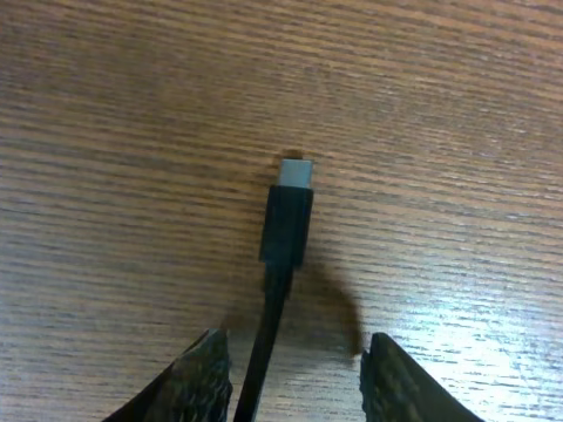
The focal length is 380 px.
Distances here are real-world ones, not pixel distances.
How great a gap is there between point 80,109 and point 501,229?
0.113 m

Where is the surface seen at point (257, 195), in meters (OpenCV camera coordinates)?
(-0.006, -0.004, 0.097)

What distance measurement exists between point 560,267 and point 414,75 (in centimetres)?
6.9

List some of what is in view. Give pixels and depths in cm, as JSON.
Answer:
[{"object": "charger", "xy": [286, 223], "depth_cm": 9.3}]

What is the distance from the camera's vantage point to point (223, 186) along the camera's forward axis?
96 millimetres

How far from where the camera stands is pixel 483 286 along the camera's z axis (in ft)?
0.339

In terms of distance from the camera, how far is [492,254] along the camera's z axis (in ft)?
0.336

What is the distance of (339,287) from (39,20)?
3.81 inches

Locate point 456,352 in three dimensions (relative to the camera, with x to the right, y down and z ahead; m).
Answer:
(0.050, 0.040, 0.105)

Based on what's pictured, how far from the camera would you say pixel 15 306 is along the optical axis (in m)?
0.097

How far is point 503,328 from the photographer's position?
105 millimetres

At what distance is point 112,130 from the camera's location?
93mm

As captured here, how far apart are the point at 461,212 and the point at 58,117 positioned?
0.343 ft

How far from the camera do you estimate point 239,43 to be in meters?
0.092

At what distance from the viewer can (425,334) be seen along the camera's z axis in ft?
0.341
